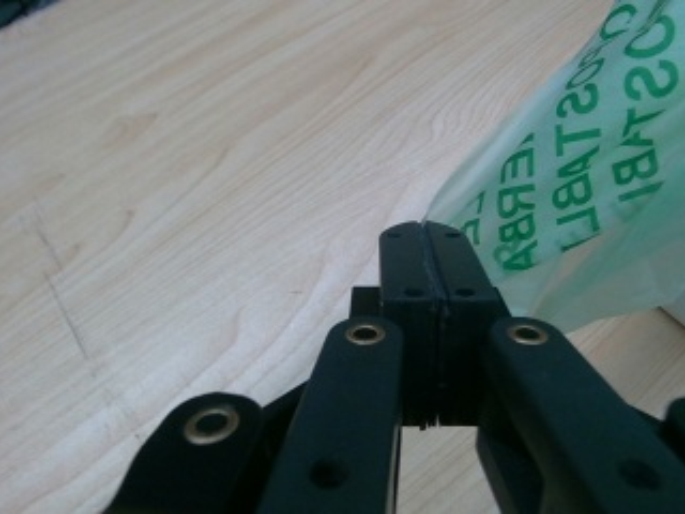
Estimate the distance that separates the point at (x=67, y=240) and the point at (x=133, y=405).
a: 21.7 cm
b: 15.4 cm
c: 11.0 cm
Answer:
c
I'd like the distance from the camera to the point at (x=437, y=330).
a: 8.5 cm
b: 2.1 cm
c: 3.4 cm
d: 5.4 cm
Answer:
a
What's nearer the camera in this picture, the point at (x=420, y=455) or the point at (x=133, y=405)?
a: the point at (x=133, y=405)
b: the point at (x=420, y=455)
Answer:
b
